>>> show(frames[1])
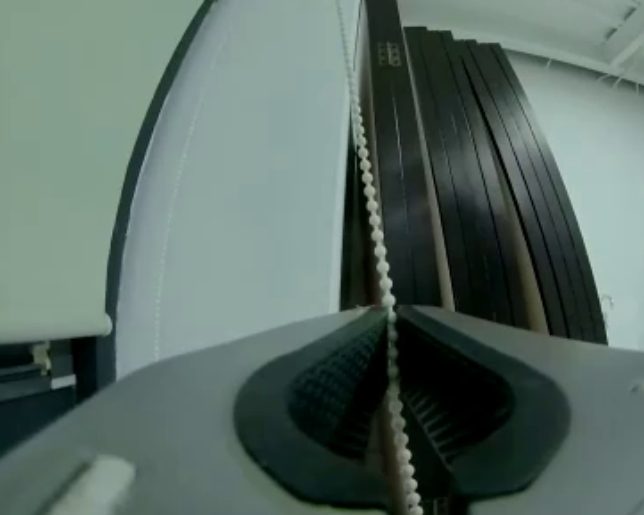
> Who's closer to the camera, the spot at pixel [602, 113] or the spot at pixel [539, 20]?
The spot at pixel [539, 20].
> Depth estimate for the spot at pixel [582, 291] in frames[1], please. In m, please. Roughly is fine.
0.36 m.
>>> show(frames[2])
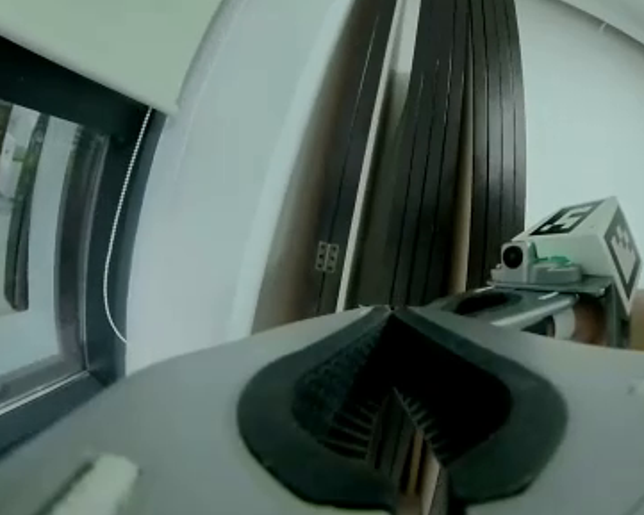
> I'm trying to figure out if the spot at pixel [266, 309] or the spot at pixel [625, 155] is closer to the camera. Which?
The spot at pixel [266, 309].
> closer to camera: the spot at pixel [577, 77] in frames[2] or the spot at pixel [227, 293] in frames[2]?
The spot at pixel [227, 293] in frames[2].
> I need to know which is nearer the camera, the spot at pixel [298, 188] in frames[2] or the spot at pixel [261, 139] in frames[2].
The spot at pixel [261, 139] in frames[2].
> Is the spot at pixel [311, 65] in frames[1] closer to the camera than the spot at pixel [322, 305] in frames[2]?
Yes.
